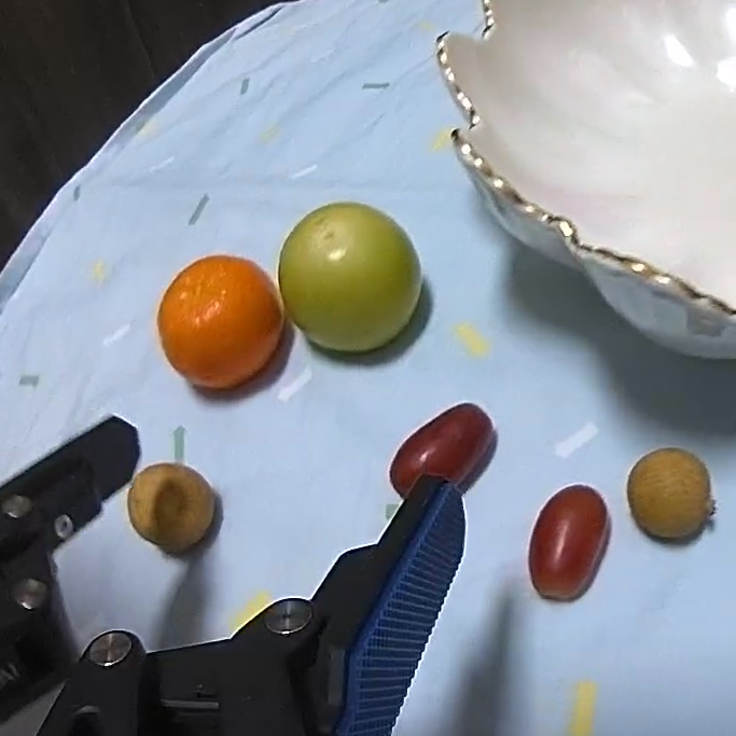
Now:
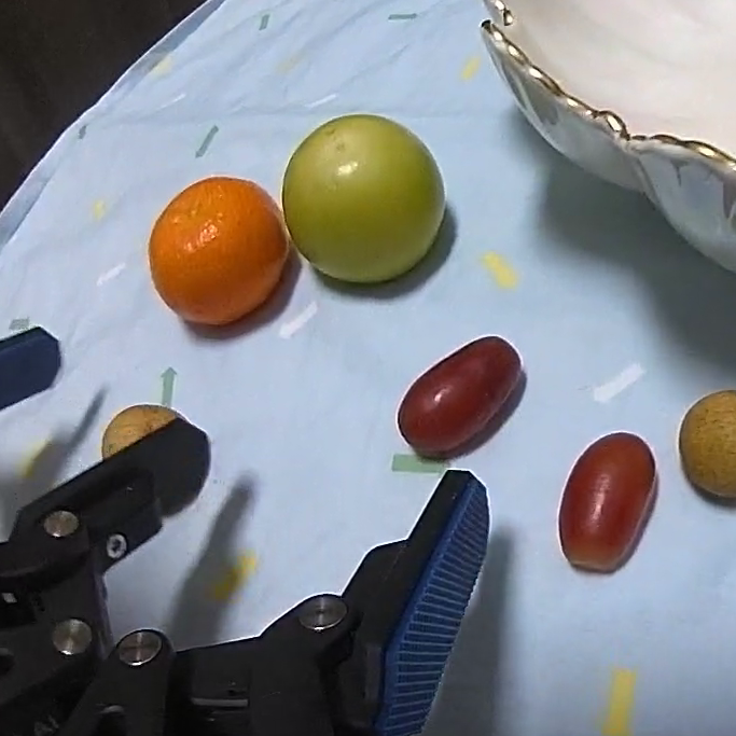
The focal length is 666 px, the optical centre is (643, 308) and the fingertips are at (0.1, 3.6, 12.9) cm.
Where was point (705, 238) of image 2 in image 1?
[642, 325]
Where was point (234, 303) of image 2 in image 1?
[237, 369]
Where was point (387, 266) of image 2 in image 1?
[373, 338]
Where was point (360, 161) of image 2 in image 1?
[347, 247]
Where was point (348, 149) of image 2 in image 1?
[336, 237]
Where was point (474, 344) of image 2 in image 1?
[452, 410]
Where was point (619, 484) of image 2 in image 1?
[577, 528]
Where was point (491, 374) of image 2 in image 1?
[468, 436]
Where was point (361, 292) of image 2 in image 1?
[351, 360]
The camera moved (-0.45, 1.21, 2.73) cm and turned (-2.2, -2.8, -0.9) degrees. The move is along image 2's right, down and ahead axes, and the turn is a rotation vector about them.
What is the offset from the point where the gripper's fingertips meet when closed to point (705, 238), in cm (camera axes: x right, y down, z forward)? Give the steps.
Same point in image 1: (642, 325)
Lens distortion: small
Corrected for the turn = (642, 325) rotated by (2.2, 2.8, 0.9) degrees = (675, 300)
Shift in y = 300 − 238 = 62 px
Pixels from centre = 300 − 308 = -8 px
Depth = (focal length × move down − pixels from centre × move ahead) / shift = (666 × 1.21 − (-8) × 2.73) / 62 = (805.86 − (-21.84)) / 62 = 827.7 / 62 = 13.4 cm
Right of the camera = (x − centre x) × depth / focal length = (705 − 643) × 13.4 / 666 = 1.2 cm
Down from the camera = (y − centre y) × depth / focal length = (238 − 308) × 13.4 / 666 = -1.4 cm
From the fingertips = (right, down, depth) − fingertips = (1.2, -1.4, 13.4) − (0.1, 3.6, 12.9) = (1.1, -5.0, 0.5) cm
Between the fingers? no
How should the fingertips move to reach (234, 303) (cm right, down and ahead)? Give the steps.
Same point in image 1: (237, 369)
Lens distortion: too large to triangulate
Estimated depth ≈ 16.3 cm
Right of the camera ≈ -11.6 cm
Down from the camera ≈ -0.1 cm
From the fingertips = (right, down, depth) − fingertips = (-11.6, -0.1, 16.3) − (0.1, 3.6, 12.9) = (-11.7, -3.7, 3.4) cm
Between the fingers? no
